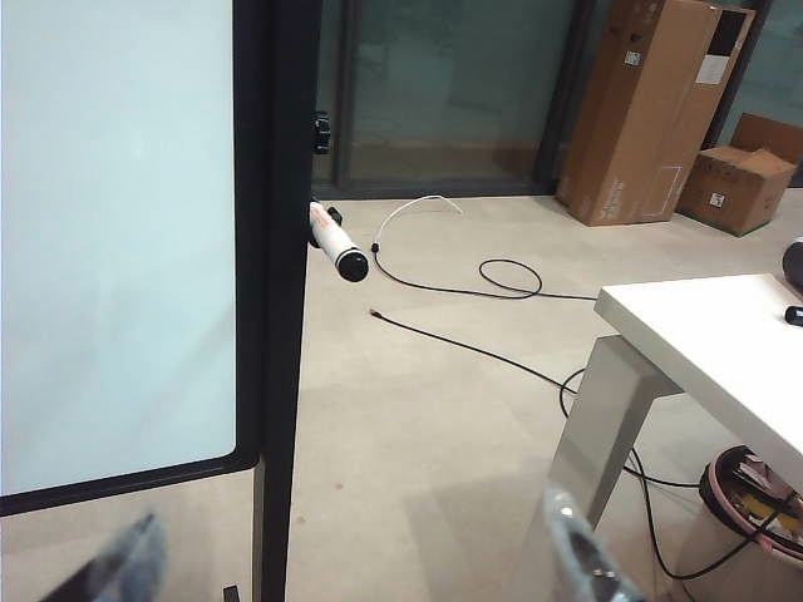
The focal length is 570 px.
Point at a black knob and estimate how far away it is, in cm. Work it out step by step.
Location: (321, 151)
Edge pixels: (322, 112), (322, 153)
Span in pixels = 153 − 112 = 41 px
True span ≈ 2.0 cm
Depth = focal length × true span ÷ span in pixels = 570 × 2.0 ÷ 41 = 27.8 cm
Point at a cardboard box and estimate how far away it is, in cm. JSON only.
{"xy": [668, 53], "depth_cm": 227.6}
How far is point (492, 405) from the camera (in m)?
1.47
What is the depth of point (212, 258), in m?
0.31
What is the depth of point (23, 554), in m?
0.98
